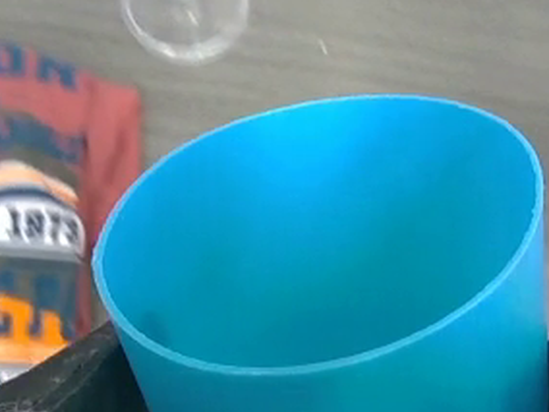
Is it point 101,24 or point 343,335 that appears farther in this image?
point 101,24

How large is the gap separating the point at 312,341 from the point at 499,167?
60 mm

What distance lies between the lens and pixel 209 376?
0.097 metres

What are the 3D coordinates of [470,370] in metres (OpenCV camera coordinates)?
(0.026, 0.022, 0.099)

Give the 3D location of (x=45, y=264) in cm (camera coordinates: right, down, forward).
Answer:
(-10.3, 2.7, 35.3)

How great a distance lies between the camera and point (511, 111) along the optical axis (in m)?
0.418

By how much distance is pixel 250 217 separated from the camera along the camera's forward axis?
15.6 centimetres

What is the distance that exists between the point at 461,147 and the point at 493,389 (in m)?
0.053

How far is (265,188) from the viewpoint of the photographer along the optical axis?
0.510 feet

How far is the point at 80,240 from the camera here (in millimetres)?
363

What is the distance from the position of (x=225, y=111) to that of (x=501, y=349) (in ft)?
1.036

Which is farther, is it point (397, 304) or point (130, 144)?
point (130, 144)

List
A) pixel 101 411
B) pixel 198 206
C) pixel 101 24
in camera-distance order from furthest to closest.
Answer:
pixel 101 24, pixel 198 206, pixel 101 411

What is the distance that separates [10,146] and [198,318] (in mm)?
241

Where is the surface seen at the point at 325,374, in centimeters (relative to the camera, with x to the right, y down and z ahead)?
(0.6, 2.1, 9.2)

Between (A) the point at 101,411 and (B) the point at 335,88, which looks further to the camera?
(B) the point at 335,88

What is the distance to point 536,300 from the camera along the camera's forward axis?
0.363 feet

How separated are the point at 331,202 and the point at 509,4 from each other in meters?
0.323

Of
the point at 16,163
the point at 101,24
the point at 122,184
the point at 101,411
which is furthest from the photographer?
the point at 101,24

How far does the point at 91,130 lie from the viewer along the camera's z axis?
0.379 metres

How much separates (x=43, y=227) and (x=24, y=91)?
0.066 m

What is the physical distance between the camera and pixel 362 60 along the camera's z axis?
41.8 cm

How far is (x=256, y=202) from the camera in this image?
0.511ft
